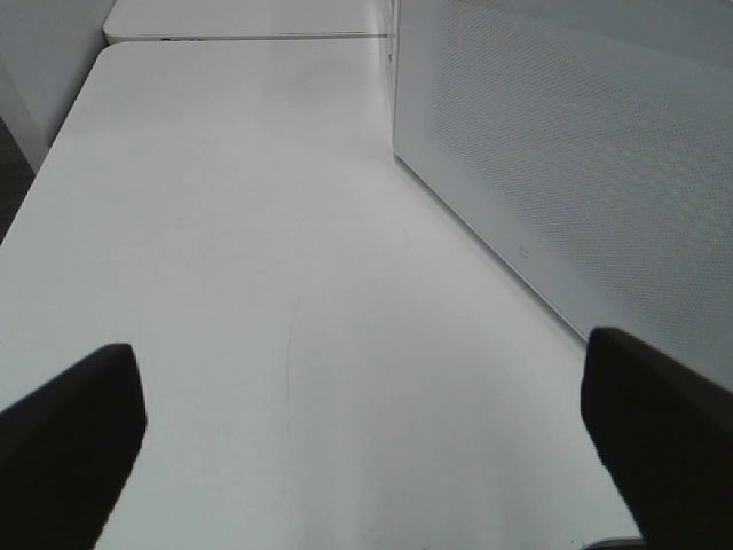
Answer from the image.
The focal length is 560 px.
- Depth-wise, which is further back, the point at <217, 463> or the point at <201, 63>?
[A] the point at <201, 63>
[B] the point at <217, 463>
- [A] the point at <201, 63>
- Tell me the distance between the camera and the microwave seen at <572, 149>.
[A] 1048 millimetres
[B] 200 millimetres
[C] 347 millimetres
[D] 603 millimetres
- [C] 347 millimetres
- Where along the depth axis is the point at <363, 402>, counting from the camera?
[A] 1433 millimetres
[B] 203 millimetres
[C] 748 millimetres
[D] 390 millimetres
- [D] 390 millimetres
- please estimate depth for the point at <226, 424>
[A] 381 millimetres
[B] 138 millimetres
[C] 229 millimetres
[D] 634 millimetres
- [A] 381 millimetres
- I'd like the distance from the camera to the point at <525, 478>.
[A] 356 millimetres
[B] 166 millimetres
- [A] 356 millimetres
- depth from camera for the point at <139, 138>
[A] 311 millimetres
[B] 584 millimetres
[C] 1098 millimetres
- [B] 584 millimetres
